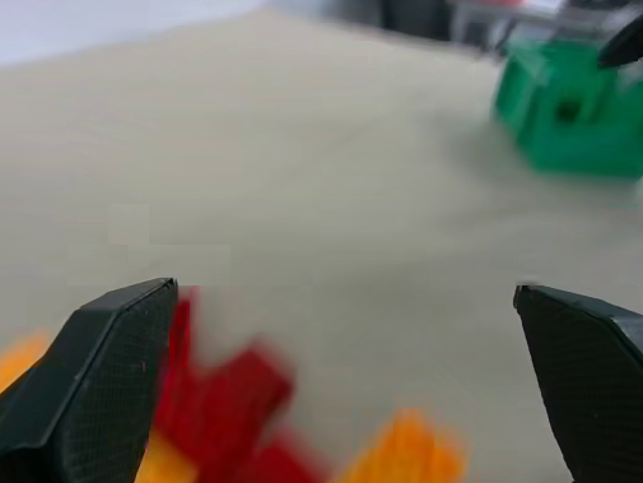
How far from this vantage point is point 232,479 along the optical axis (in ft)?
0.538

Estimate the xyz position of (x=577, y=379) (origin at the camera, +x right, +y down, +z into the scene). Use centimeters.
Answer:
(4.1, 2.2, 7.9)

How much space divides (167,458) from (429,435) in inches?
3.79

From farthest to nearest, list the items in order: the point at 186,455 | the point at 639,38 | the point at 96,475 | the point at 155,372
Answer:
the point at 639,38 > the point at 186,455 > the point at 155,372 > the point at 96,475

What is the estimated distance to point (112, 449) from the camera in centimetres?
6.8

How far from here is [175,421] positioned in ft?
0.579

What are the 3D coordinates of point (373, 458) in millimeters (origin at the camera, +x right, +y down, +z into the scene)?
(19, 79, 179)

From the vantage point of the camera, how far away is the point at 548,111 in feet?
1.408

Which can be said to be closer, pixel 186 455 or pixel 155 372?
pixel 155 372

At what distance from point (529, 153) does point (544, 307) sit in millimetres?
406

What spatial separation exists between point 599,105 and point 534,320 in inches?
19.90

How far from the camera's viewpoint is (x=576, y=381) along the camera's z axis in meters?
0.079

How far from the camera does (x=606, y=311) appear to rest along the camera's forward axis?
7.7 cm

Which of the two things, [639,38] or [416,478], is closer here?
[416,478]

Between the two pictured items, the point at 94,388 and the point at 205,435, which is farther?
the point at 205,435

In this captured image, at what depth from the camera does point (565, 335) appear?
0.275 feet

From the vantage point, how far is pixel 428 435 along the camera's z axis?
18.8 centimetres

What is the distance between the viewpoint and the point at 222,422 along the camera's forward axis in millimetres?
181

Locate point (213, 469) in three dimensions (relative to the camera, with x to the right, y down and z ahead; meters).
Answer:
(-0.037, 0.078, 0.165)

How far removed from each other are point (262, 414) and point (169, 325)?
4.32 inches

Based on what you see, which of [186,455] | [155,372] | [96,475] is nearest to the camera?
[96,475]
